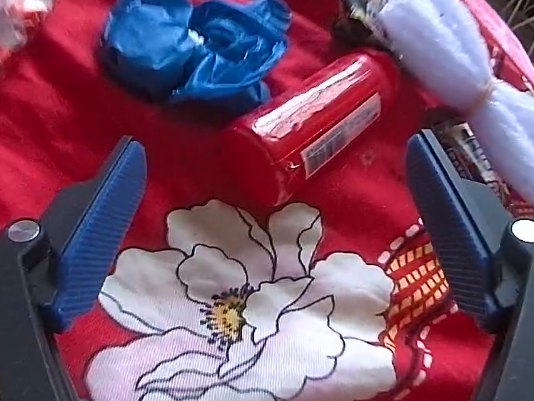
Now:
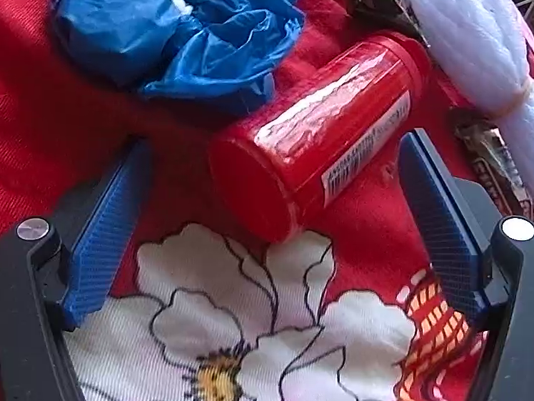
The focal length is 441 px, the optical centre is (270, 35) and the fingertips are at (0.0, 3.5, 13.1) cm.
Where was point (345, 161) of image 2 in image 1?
[320, 144]
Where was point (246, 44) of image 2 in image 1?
[243, 61]
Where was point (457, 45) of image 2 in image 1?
[421, 55]
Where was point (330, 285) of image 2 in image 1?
[319, 246]
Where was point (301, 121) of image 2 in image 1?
[288, 115]
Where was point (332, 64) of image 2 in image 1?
[315, 75]
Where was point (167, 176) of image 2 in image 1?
[191, 162]
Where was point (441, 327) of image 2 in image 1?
[419, 286]
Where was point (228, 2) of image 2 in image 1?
[230, 33]
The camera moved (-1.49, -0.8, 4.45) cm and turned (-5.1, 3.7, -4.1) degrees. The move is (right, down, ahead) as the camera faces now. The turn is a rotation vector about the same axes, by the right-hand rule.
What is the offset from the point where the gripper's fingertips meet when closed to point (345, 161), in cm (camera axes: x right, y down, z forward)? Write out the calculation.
Same point in image 1: (320, 144)
Lens distortion: small
With the camera's turn undone = (320, 144) rotated by (5.1, -3.7, 4.1) degrees = (284, 105)
Shift in x = 284 − 345 = -61 px
Pixels from centre = 284 − 270 = 14 px
Depth = (focal length × move right − pixels from centre × move ahead) ÷ shift = (441 × (-1.49) − 14 × 4.45) ÷ (-61) = (-657.09 − 62.3) ÷ (-61) = -719.39 ÷ (-61) = 11.8 cm
Right of the camera ≈ 2.1 cm
Down from the camera ≈ 3.5 cm
From the fingertips = (right, down, depth) − fingertips = (2.1, 3.5, 11.8) − (0.0, 3.5, 13.1) = (2.1, 0.0, -1.3) cm
Between the fingers? maybe
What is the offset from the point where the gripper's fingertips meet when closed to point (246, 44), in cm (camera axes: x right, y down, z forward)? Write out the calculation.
Same point in image 1: (243, 61)
Lens distortion: small
With the camera's turn undone = (243, 61) rotated by (5.1, -3.7, 4.1) degrees = (214, 19)
Shift in x = 214 − 246 = -32 px
Pixels from centre = 214 − 270 = -56 px
Depth = (focal length × move right − pixels from centre × move ahead) ÷ shift = (441 × (-1.49) − (-56) × 4.45) ÷ (-32) = (-657.09 − (-249.2)) ÷ (-32) = -407.89 ÷ (-32) = 12.7 cm
Right of the camera = (x − centre x) × depth ÷ focal length = (246 − 270) × 12.7 ÷ 441 = -0.7 cm
Down from the camera = (y − centre y) × depth ÷ focal length = (44 − 35) × 12.7 ÷ 441 = 0.3 cm
From the fingertips = (right, down, depth) − fingertips = (-0.7, 0.3, 12.7) − (0.0, 3.5, 13.1) = (-0.7, -3.2, -0.4) cm
Between the fingers? no
